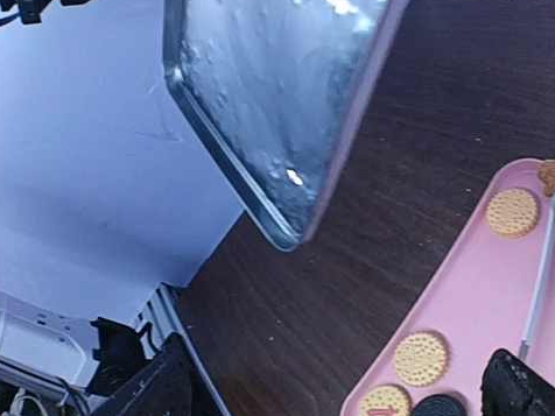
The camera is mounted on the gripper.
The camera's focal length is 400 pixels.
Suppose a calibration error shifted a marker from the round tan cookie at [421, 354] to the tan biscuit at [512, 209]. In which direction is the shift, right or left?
right
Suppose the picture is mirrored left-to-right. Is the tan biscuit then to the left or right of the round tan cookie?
left
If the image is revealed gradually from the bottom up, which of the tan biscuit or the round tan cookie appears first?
the round tan cookie
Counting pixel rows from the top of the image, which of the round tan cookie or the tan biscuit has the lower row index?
the tan biscuit
